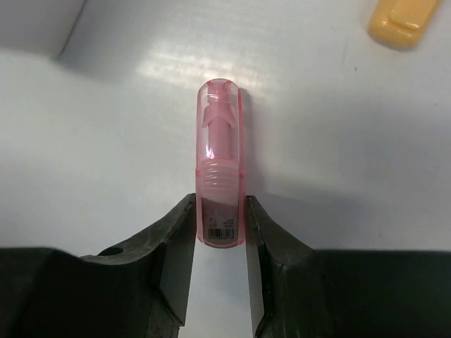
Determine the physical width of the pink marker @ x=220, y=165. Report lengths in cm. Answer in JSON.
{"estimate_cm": 2.4}
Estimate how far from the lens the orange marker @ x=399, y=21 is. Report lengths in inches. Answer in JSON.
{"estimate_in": 4.7}
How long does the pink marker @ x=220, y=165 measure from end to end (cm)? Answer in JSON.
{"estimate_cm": 8.4}
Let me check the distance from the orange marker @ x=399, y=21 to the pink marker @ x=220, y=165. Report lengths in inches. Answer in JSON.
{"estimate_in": 4.1}
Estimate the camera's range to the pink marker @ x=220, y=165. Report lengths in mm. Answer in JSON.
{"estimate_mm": 142}
